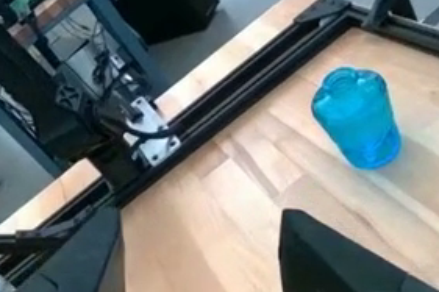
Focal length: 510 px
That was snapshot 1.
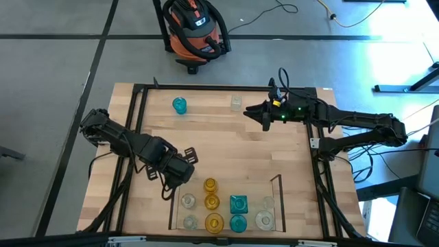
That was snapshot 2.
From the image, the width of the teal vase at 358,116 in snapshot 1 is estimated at 6.4 cm.
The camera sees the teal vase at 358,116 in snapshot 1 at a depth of 46.2 cm.
